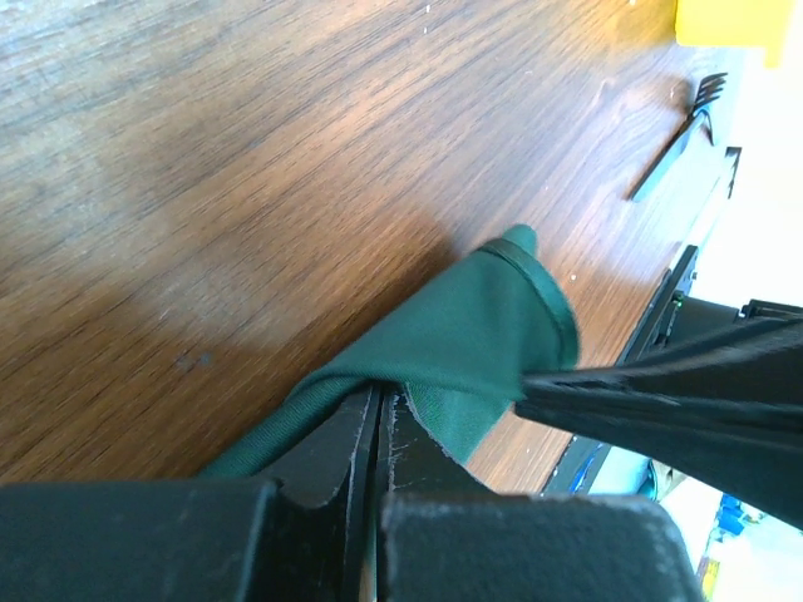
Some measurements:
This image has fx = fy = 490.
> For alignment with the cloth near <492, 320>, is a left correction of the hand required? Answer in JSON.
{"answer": false}
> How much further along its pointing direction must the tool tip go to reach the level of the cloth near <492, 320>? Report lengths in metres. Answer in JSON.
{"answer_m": 0.012}
